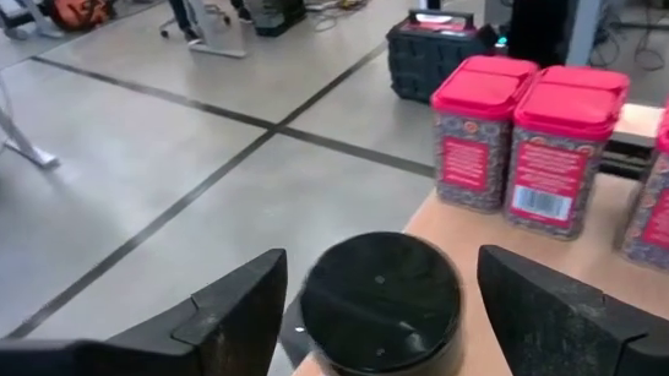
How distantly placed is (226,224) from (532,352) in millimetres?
1737

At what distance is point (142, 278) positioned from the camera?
1.585 m

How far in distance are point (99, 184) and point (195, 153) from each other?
0.527 m

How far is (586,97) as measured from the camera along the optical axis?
0.677 ft

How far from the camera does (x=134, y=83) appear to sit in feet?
10.449

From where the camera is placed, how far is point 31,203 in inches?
84.40

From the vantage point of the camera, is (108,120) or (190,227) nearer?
(190,227)

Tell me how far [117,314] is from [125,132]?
1.472 meters

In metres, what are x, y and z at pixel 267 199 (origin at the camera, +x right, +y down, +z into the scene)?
(-0.301, 0.050, 1.815)

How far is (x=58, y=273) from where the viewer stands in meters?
1.695

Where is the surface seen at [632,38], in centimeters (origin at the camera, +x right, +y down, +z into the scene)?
(173.4, -86.9, 223.2)

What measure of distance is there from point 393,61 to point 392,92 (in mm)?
281

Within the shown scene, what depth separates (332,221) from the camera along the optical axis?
163.6cm

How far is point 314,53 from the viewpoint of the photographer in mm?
3010

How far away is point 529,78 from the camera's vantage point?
9.13 inches

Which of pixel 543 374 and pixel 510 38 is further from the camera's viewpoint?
pixel 510 38

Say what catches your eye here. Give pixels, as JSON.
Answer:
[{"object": "black lid", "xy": [380, 301]}]

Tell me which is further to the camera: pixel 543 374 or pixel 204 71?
pixel 204 71
